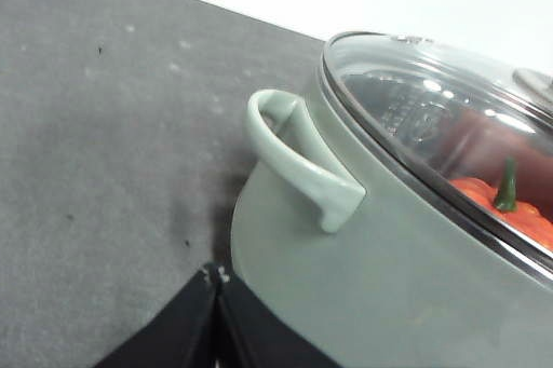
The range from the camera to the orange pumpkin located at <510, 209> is twenty-six centimetres.
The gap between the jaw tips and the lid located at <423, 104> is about twenty-five centimetres.
